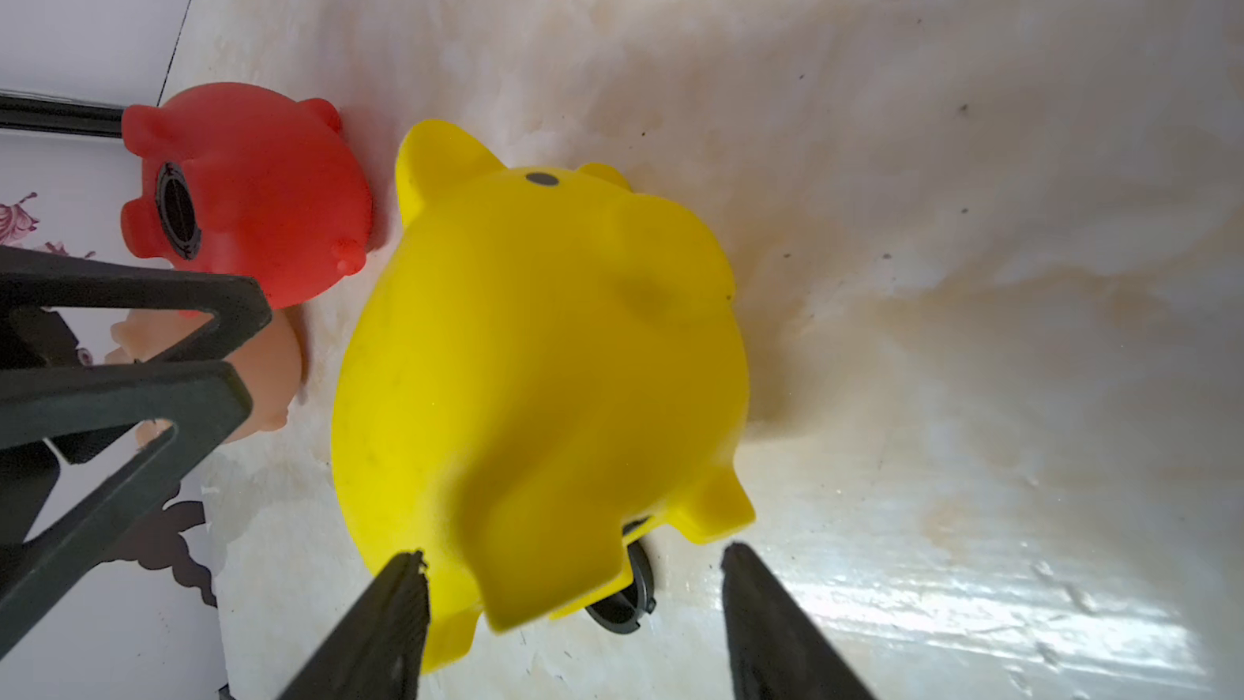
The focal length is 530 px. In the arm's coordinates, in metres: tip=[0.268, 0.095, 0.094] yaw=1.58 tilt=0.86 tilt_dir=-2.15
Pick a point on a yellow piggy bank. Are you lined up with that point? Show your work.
Yellow piggy bank: at (538, 356)
Spot straight below the gripper: (574, 581)
Error right in the image ≈ -0.008 m
Error up in the image ≈ 0.037 m
Image right, in the arm's axes = (cos(yaw), sin(yaw)) = (cos(1.58), sin(1.58)) = (-0.009, 1.000)
Image up, in the arm's axes = (-sin(yaw), cos(yaw)) = (-1.000, -0.009)
Move = error right × image right + error up × image up = -0.008 × (-0.009, 1.000) + 0.037 × (-1.000, -0.009) = (-0.037, -0.008) m
Goal = tip + move = (0.268, 0.095) + (-0.037, -0.008) = (0.231, 0.087) m
Distance to move = √((-0.037)² + (-0.008)²) = 0.038 m
Lined up (within 0.02 m)? 0.038 ≥ 0.02, so no
